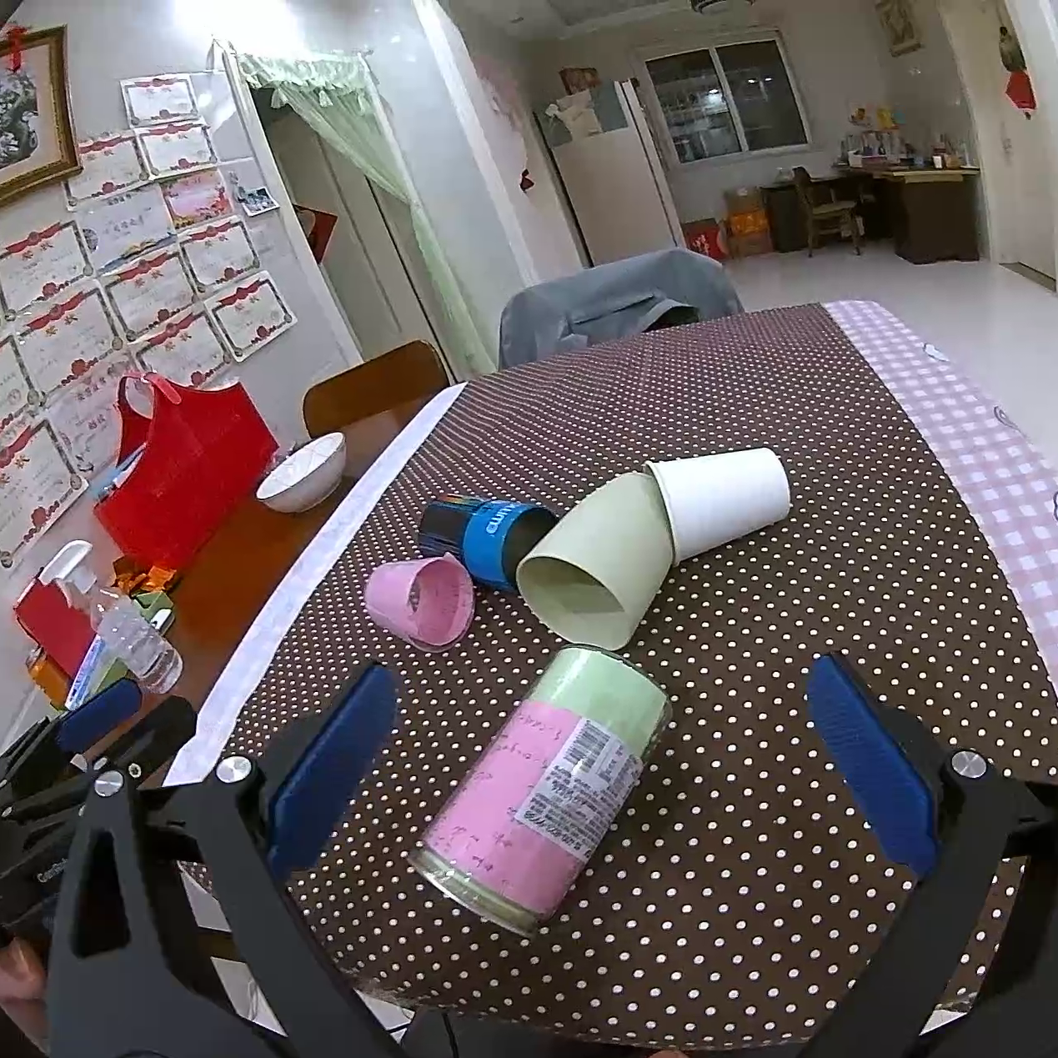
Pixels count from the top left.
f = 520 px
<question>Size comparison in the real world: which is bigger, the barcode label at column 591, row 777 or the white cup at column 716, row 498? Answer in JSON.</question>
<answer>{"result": "white cup"}</answer>
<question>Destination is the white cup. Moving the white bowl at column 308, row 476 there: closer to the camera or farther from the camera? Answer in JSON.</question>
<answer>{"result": "closer"}</answer>
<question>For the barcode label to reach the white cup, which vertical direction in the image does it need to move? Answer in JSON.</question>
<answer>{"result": "up"}</answer>
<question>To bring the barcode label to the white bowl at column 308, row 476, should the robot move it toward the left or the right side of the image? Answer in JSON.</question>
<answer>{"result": "left"}</answer>
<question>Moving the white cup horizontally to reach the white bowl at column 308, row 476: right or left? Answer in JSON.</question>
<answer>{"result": "left"}</answer>
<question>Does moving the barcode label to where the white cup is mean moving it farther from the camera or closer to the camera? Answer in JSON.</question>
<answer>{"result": "farther"}</answer>
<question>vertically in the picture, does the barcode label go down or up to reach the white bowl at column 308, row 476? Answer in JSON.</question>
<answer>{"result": "up"}</answer>
